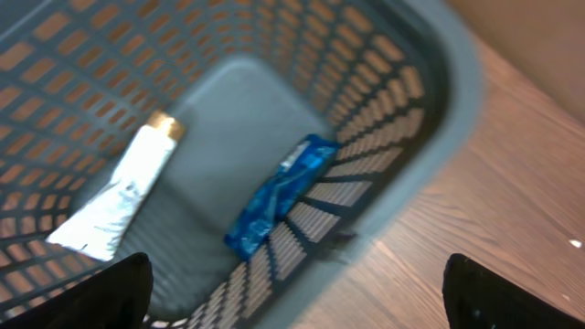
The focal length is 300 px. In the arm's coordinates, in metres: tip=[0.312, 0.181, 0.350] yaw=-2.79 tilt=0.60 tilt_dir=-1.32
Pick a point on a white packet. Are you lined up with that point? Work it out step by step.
White packet: pixel (90, 233)
Going straight down, the gripper lands at: (275, 223)
Gap right in the image ~ -0.235 m
Gap up in the image ~ -0.016 m
Image right, in the arm's axes = (cos(yaw), sin(yaw)) = (cos(-2.79), sin(-2.79)) = (-0.939, -0.344)
Image up, in the arm's axes = (-sin(yaw), cos(yaw)) = (0.344, -0.939)
Move = gap right * image right + gap up * image up = -0.235 * (-0.939, -0.344) + (-0.016) * (0.344, -0.939) = (0.215, 0.096) m
New position = tip + move = (0.312, 0.181) + (0.215, 0.096) = (0.527, 0.277) m
Distance to move = sqrt(0.215**2 + 0.096**2) = 0.235 m
Lined up (within 0.02 m)? 0.235 >= 0.02, so no
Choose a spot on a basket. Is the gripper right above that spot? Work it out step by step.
Basket: pixel (269, 71)
Going straight down, the gripper lands at: (275, 223)
Gap right in the image ~ -0.014 m
Gap up in the image ~ 0.223 m
Image right, in the arm's axes = (cos(yaw), sin(yaw)) = (cos(-2.79), sin(-2.79)) = (-0.939, -0.344)
Image up, in the arm's axes = (-sin(yaw), cos(yaw)) = (0.344, -0.939)
Move = gap right * image right + gap up * image up = -0.014 * (-0.939, -0.344) + 0.223 * (0.344, -0.939) = (0.090, -0.205) m
New position = tip + move = (0.312, 0.181) + (0.090, -0.205) = (0.402, -0.024) m
Distance to move = sqrt(0.090**2 + (-0.205)**2) = 0.224 m
Lined up (within 0.02 m)? 0.224 >= 0.02, so no
